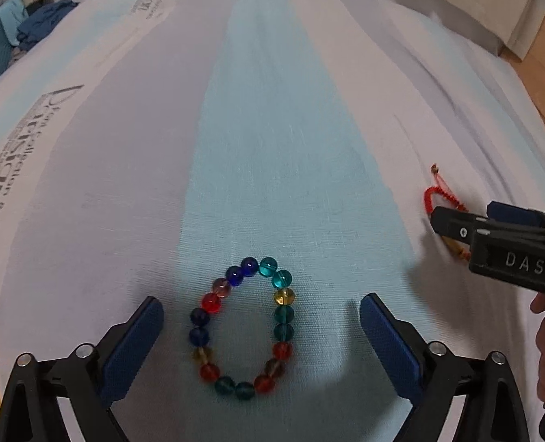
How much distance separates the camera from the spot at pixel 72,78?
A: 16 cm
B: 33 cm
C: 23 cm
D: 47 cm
C
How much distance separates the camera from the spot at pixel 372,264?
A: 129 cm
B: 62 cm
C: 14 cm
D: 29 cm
C
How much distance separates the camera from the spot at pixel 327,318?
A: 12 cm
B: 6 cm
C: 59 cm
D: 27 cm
A
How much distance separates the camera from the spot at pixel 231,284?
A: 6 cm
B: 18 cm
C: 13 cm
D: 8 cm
C
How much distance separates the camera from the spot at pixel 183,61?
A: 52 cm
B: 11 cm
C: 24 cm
C
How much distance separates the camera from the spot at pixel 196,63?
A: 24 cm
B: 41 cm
A
